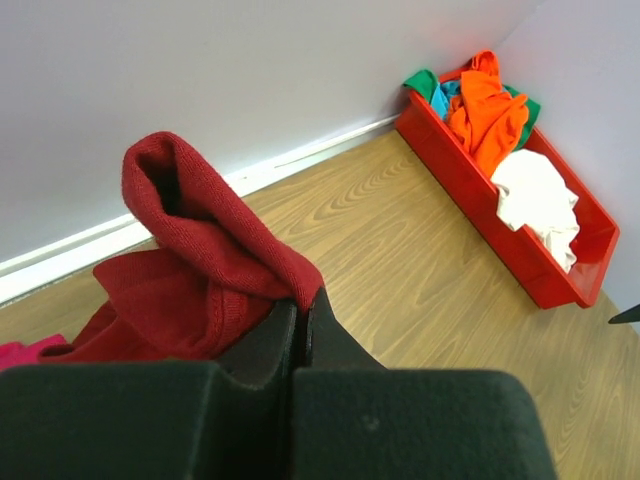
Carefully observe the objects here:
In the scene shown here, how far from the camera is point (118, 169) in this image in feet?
1.053

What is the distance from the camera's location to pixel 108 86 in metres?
0.241

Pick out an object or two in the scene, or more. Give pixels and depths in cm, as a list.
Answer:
- magenta shirt (22, 352): 28.9 cm

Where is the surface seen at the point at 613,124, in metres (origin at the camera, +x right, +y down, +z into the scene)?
(0.526, -0.217, 0.700)

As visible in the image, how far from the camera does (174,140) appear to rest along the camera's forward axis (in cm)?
11.4

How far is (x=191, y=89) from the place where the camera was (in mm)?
295

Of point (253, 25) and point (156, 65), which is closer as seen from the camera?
point (156, 65)

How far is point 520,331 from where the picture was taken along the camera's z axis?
1.974 feet

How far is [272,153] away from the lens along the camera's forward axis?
19.76 inches

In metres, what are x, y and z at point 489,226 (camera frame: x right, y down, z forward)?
(0.272, -0.030, 0.636)

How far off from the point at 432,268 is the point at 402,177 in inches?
6.15

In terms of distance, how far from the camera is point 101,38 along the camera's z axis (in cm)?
20.9

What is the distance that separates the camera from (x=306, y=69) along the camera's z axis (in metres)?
0.380

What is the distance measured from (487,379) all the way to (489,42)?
2.722 ft

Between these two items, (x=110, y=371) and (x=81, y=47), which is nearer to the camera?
(x=110, y=371)

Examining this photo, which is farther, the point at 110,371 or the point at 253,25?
the point at 253,25

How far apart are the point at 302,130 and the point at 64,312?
0.331 metres

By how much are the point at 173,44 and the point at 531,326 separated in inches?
24.58
